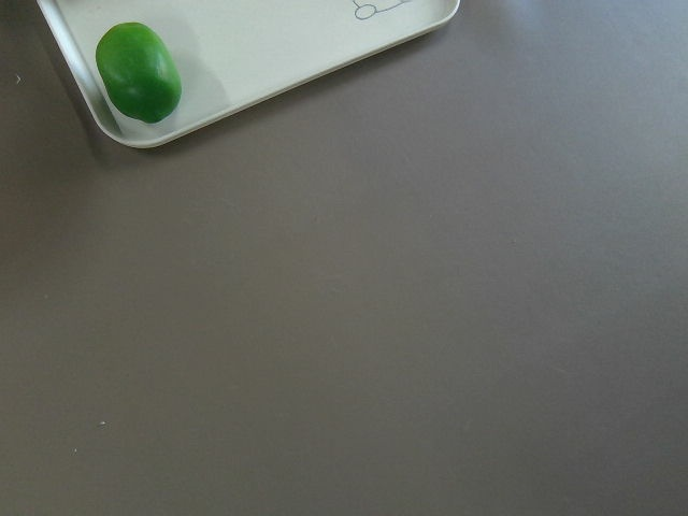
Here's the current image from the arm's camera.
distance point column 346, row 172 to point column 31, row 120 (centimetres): 22.6
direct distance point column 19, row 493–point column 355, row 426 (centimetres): 21.1
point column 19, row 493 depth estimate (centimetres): 30.3
